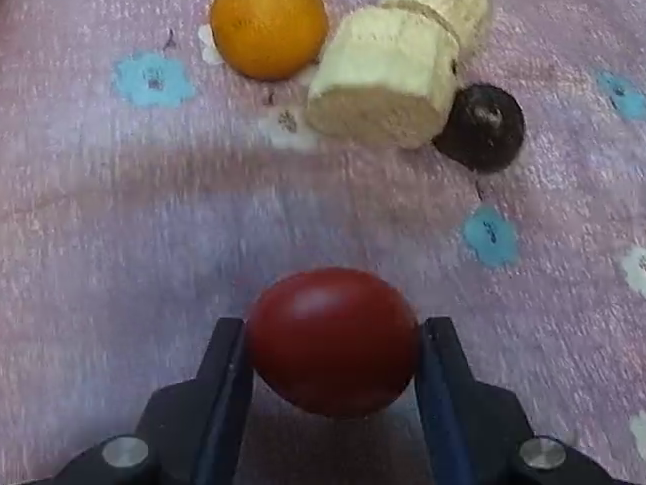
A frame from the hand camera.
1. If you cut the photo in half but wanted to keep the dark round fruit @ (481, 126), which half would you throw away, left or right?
left
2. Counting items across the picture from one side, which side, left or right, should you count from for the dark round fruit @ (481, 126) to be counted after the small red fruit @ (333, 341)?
left
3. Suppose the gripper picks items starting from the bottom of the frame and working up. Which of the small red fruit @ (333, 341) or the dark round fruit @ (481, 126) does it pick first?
the small red fruit
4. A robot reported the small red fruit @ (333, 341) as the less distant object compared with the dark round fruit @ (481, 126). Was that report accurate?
yes
